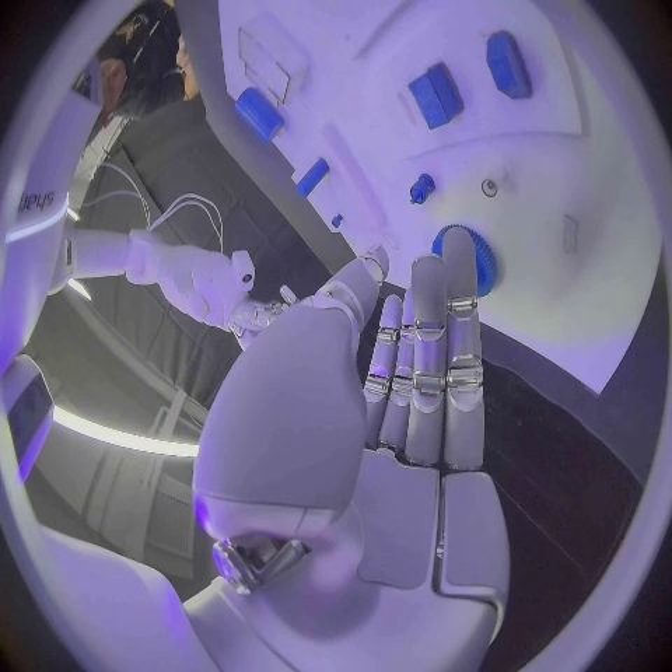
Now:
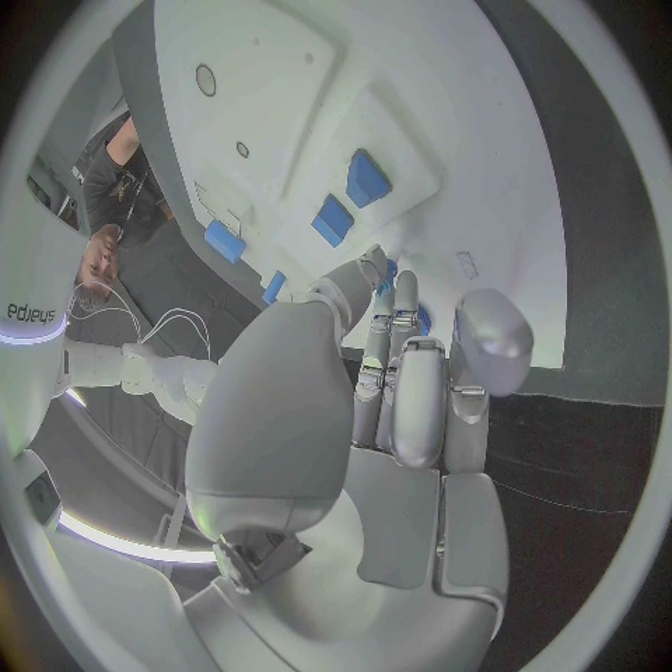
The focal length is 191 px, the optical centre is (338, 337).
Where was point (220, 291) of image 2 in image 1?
[240, 186]
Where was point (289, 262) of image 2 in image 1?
[339, 149]
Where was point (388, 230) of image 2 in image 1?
[497, 145]
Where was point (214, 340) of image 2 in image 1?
[228, 235]
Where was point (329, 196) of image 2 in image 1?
[439, 65]
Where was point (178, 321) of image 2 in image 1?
[191, 208]
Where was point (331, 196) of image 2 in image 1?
[441, 66]
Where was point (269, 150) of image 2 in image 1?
out of view
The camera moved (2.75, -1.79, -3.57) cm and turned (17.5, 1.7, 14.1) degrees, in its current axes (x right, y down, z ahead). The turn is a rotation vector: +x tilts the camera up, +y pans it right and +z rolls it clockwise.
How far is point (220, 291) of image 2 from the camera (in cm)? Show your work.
In image 1: (240, 186)
Lens distortion: too large to triangulate
Depth ≈ 118.6 cm
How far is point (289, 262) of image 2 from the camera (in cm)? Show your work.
In image 1: (339, 149)
Lens distortion: too large to triangulate
Depth ≈ 23.0 cm
